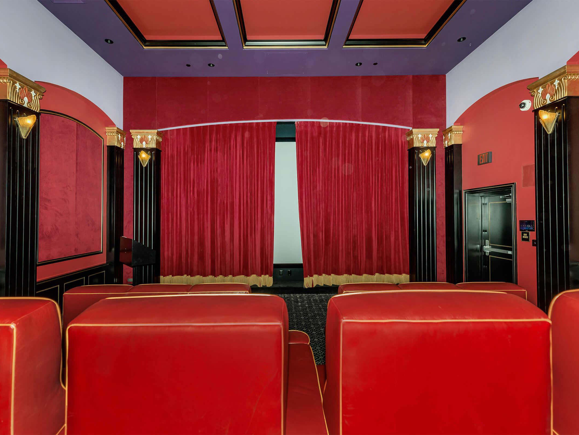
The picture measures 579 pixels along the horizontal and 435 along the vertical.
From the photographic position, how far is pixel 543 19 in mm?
3023

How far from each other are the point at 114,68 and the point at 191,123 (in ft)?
4.87

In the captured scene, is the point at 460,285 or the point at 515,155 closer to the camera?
the point at 460,285

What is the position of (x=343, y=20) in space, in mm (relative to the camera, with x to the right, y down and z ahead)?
(696, -2541, 3420)

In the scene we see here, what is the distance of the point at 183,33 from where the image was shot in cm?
378

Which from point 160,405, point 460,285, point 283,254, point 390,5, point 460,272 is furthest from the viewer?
point 283,254

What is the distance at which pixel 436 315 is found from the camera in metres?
0.79

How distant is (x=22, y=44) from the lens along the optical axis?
2941 millimetres

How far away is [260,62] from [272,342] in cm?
455

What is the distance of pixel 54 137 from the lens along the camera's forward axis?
347cm

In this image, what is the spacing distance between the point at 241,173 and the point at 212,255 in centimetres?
162

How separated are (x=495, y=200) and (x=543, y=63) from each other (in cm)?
179

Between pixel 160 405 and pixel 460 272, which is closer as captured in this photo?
pixel 160 405

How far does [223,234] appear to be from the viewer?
4969 millimetres

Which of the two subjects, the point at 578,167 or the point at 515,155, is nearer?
the point at 578,167

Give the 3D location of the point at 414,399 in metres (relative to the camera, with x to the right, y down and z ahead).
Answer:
(0.38, 0.55, 0.80)

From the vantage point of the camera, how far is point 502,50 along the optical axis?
3576mm

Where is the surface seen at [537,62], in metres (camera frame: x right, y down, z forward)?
(2.93, -1.82, 3.12)

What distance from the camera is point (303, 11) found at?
11.2 ft

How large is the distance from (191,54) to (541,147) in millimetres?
4824

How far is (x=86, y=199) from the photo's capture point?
13.2ft

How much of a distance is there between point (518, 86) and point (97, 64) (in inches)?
239

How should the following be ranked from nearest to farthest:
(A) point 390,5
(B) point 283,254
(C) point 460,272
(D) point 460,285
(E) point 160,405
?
1. (E) point 160,405
2. (D) point 460,285
3. (A) point 390,5
4. (C) point 460,272
5. (B) point 283,254
